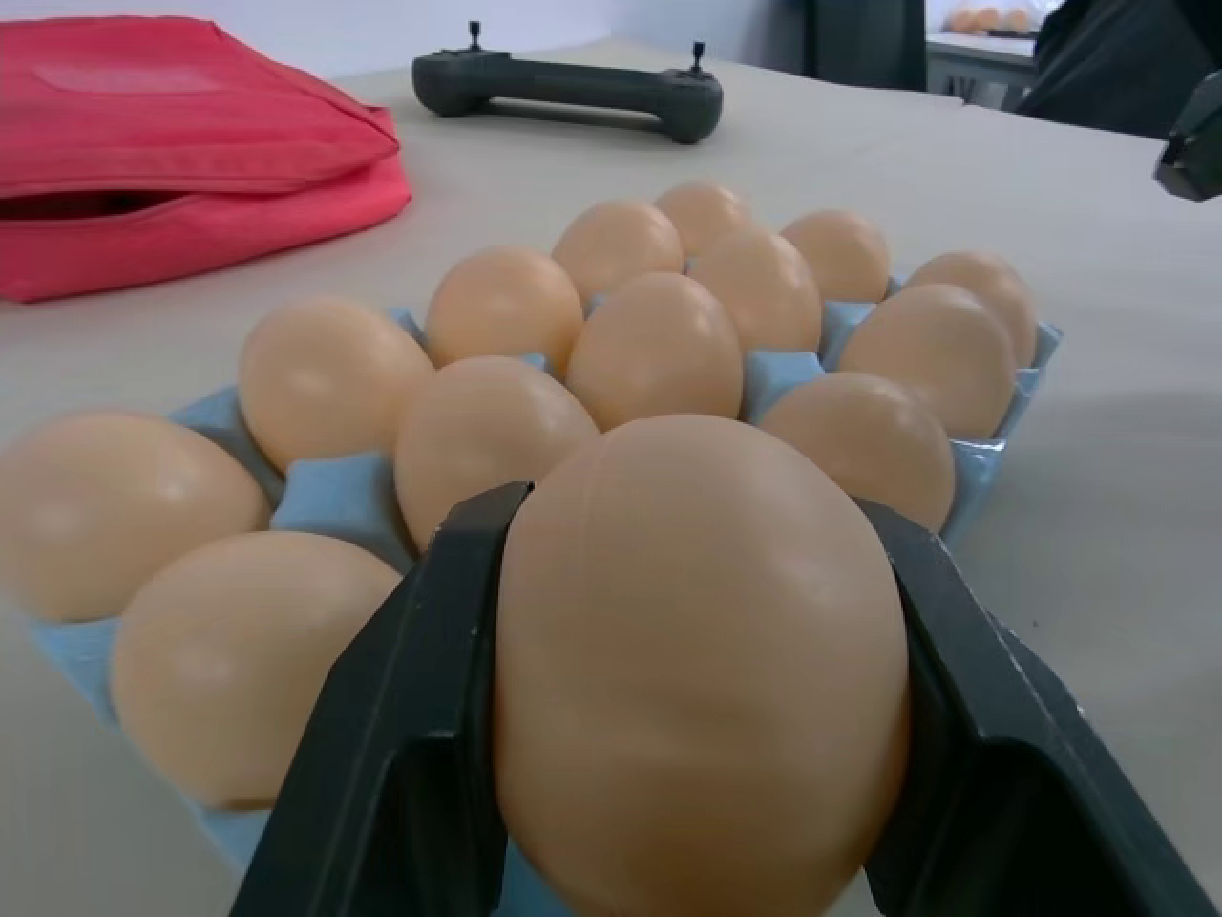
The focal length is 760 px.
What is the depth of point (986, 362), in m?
0.168
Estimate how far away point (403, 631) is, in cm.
6.4
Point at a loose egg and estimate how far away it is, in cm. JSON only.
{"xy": [697, 652], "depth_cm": 6.0}
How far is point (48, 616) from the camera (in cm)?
11.9
